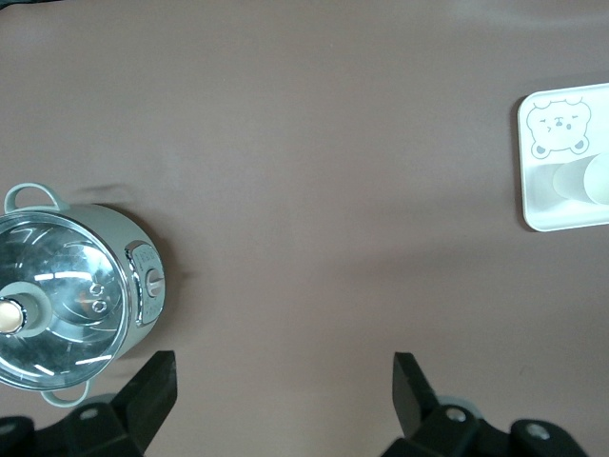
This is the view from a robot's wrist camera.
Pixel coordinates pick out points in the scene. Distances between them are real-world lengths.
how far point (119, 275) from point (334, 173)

About 0.346 m apart.

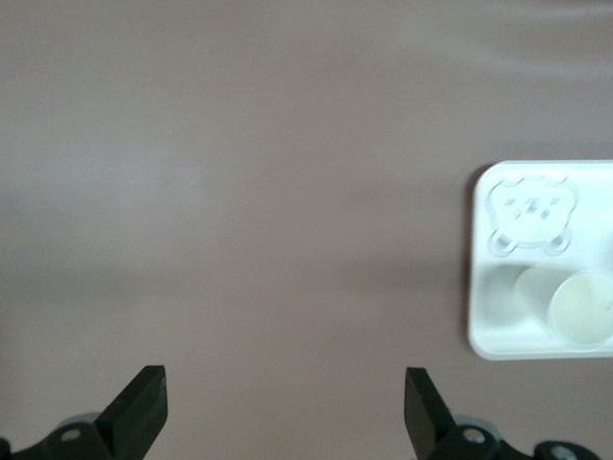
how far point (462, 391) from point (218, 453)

About 0.298 m apart.

